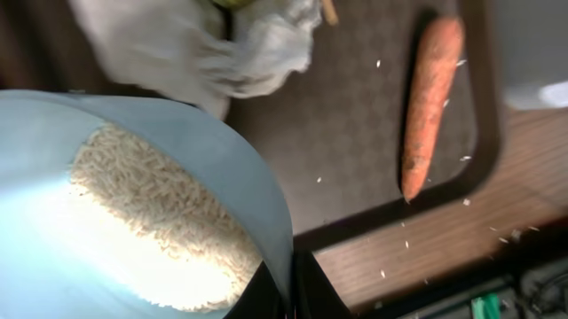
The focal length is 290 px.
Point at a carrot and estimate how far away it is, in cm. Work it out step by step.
Location: (440, 44)
Endpoints: (402, 185), (448, 17)
Size in the image = √((448 − 402)² + (185 − 17)²) = 174 px
Real size ≈ 11.8 cm
Distance from the camera = focal length × real size / size in the image = 290 × 11.8 / 174 = 19.7 cm
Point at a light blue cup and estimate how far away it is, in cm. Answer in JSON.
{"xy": [56, 286], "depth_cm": 12.2}
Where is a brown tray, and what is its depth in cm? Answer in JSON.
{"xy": [322, 128], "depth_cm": 21.0}
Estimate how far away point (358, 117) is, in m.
0.212
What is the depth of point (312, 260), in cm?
8.1
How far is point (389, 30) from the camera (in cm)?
20.4
